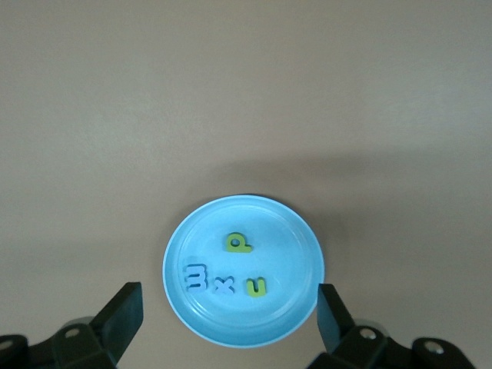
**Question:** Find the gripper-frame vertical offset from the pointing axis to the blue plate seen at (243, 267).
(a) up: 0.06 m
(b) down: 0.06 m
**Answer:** b

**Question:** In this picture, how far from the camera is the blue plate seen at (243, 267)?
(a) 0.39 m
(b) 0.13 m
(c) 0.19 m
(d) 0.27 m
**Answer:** a

